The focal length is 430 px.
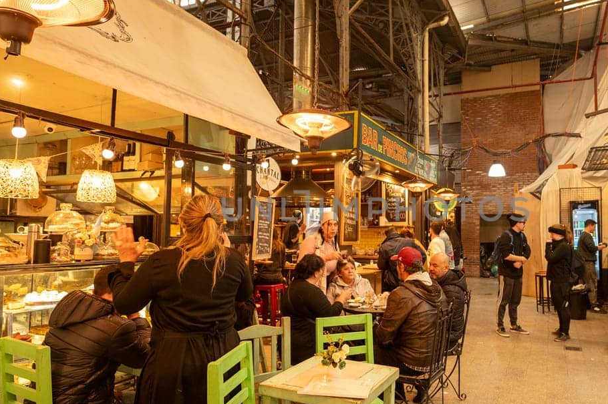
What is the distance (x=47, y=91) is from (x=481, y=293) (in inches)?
387

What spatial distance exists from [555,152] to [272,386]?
41.5 feet

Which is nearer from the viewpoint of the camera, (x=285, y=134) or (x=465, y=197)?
(x=285, y=134)

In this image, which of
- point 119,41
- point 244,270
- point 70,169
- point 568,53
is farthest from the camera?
point 568,53

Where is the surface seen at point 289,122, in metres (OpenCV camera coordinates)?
(-0.10, -0.84, 4.65)

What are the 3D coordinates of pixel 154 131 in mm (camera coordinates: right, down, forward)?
(-1947, -949, 6292)

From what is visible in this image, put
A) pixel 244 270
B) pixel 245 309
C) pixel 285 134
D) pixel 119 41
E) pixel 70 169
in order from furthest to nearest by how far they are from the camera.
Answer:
pixel 70 169
pixel 285 134
pixel 245 309
pixel 119 41
pixel 244 270

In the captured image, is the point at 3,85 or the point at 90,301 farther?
the point at 3,85

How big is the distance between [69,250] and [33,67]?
1904mm

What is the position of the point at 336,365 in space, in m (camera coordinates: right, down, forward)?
(0.21, 0.94, 2.46)

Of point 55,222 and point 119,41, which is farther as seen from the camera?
point 55,222

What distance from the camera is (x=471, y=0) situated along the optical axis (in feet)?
34.0

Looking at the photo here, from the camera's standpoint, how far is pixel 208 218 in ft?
7.65

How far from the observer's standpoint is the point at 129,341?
8.60 feet

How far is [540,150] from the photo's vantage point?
41.1ft

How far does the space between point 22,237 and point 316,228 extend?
348 centimetres

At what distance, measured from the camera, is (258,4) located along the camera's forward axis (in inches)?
432

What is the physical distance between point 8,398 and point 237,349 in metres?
1.38

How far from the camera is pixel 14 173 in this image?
14.8ft

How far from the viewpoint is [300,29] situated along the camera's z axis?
24.2 feet

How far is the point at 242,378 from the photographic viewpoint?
2.22 m

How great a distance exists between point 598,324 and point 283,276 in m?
5.73

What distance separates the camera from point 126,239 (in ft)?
10.1
